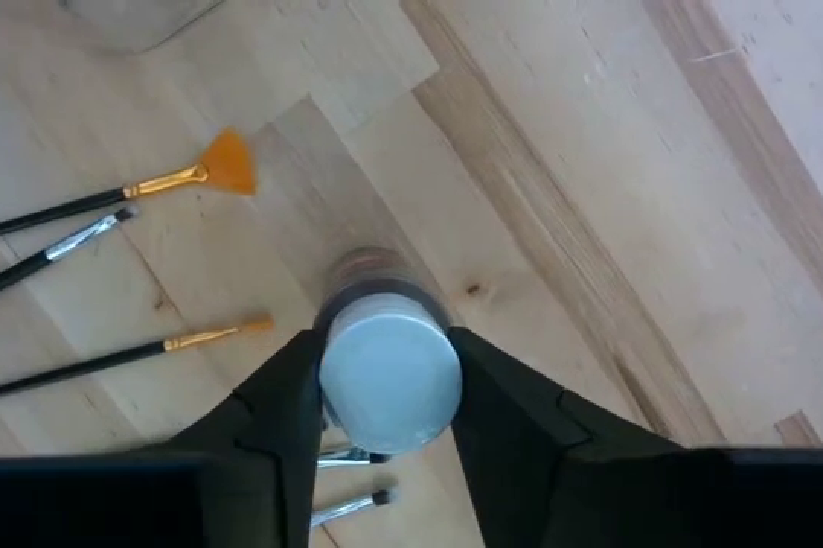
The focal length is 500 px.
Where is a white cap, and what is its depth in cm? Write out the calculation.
Pixel: (390, 364)
Edge pixels: (346, 306), (429, 441)
Apparent size = sqrt((429 - 346)^2 + (441 - 306)^2) = 158 px
Actual size ≈ 2.9 cm
Distance = focal length * actual size / apparent size = 500 * 2.9 / 158 = 9.2 cm
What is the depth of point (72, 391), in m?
0.199
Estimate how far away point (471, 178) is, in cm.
18.1
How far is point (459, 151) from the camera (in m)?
0.180
